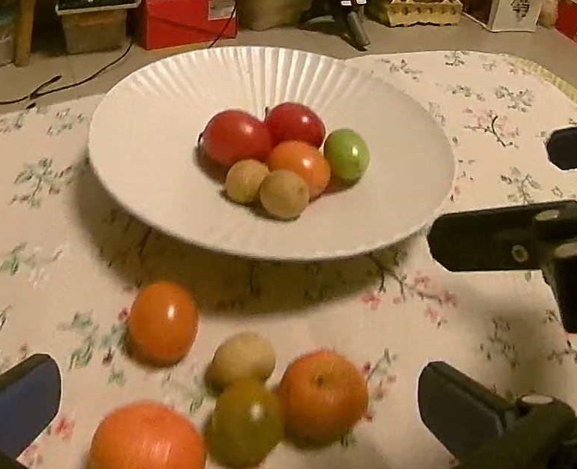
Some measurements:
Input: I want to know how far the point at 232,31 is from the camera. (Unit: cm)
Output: 124.7cm
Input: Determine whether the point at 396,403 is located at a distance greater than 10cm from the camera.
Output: yes
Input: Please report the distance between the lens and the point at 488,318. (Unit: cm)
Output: 27.5cm
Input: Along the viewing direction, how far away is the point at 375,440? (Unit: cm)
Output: 22.0cm
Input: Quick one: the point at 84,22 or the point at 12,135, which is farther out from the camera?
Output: the point at 84,22
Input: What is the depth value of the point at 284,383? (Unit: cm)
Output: 21.7cm
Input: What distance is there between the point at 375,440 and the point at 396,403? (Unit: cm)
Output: 2.1cm
